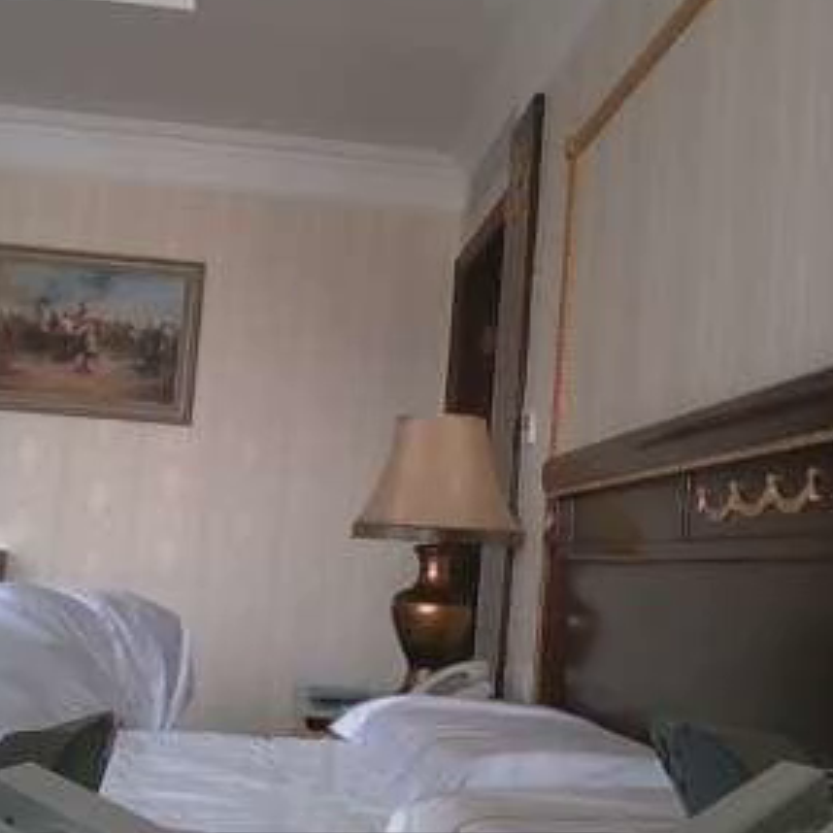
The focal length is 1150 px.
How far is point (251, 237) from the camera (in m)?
4.04
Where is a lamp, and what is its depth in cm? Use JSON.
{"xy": [438, 496], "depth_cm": 267.3}
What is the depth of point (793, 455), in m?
1.35
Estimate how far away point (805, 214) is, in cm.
147.0
